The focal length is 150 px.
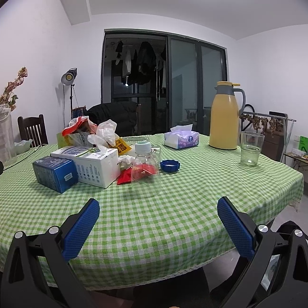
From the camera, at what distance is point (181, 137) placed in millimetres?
578

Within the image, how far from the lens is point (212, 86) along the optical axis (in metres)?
2.37

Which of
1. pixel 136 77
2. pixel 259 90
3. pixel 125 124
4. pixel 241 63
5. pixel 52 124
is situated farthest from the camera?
pixel 136 77

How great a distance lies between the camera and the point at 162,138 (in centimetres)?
80.2

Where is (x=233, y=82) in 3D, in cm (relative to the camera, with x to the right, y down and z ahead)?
(157.3, -145.7, 236.3)

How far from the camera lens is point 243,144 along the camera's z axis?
0.41m

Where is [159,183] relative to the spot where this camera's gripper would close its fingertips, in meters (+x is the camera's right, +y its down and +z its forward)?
(0.007, 0.021, 0.162)

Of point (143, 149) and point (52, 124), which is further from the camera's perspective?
point (52, 124)

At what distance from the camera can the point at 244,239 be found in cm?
6.2

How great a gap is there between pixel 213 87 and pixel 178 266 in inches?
111.74

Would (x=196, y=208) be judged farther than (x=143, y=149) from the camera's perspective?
No

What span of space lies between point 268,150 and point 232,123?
1889 mm

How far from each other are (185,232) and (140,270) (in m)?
0.08

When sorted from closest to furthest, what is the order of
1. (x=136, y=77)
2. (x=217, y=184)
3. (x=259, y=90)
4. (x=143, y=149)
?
(x=143, y=149)
(x=217, y=184)
(x=259, y=90)
(x=136, y=77)

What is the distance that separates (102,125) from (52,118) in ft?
5.51

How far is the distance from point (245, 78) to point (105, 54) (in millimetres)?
3140

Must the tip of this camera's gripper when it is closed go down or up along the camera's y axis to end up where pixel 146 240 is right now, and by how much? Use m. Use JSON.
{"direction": "down", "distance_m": 0.075}

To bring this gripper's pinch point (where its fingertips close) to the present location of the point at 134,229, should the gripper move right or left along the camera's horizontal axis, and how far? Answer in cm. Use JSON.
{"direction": "left", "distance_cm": 3.4}

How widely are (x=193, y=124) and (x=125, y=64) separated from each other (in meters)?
2.07

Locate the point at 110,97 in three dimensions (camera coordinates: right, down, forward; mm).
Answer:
(-1115, -1450, 3430)

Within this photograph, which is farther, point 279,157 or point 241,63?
point 241,63

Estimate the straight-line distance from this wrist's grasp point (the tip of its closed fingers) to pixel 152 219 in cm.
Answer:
10.4

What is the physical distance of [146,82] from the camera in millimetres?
3390

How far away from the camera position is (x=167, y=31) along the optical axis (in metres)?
1.80

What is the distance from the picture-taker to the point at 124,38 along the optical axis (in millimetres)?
2118

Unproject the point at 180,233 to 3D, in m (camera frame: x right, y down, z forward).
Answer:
(0.036, 0.111, 0.179)

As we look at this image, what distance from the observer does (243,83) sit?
94.16 inches
